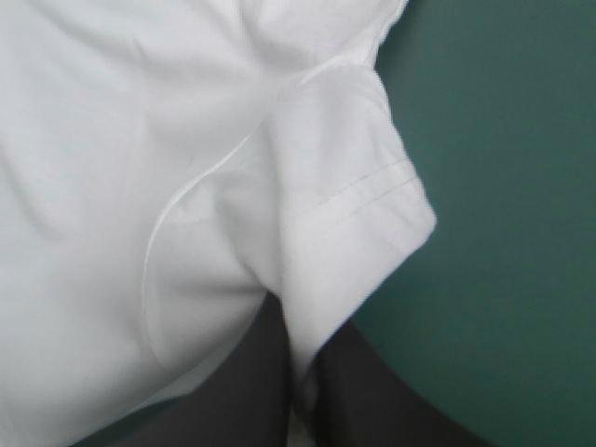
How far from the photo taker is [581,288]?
0.233 meters

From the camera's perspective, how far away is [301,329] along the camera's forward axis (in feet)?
0.329

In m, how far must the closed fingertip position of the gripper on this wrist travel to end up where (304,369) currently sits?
0.020

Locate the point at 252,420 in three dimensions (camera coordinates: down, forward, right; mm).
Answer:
(31, 66, -6)

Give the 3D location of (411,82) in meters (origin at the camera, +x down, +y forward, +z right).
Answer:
(-0.060, 0.232, 0.057)

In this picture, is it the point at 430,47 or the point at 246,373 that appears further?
the point at 430,47

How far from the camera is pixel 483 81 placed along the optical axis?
0.228m

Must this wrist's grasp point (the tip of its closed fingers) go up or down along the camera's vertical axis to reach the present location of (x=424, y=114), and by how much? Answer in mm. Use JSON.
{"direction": "up", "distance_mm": 76}

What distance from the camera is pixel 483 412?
23.7cm

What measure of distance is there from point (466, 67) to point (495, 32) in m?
0.021

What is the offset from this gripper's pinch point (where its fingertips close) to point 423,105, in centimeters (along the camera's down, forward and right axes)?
(-8.0, 10.9, 6.2)

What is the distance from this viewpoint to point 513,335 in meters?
0.238

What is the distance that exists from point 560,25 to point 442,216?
10.6 centimetres

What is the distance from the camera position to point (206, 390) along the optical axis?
74 millimetres

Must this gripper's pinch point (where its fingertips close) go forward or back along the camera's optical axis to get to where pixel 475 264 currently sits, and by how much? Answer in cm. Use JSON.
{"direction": "forward", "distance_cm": 11.4}

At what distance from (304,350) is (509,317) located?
6.93 inches

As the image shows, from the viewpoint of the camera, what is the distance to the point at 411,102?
9.14 inches

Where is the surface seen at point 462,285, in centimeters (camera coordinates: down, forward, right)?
(4.3, 23.7, 8.5)

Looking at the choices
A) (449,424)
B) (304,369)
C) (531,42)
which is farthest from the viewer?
(531,42)

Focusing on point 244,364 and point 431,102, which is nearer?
point 244,364

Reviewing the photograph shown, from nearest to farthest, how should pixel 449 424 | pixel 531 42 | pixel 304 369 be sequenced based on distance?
pixel 449 424, pixel 304 369, pixel 531 42

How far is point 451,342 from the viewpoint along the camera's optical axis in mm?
242

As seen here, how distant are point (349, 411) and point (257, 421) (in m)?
0.014

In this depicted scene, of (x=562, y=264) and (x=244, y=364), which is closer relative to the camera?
(x=244, y=364)

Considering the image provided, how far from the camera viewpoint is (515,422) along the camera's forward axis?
232mm

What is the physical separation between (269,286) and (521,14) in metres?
0.195

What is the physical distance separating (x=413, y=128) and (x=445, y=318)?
0.100 meters
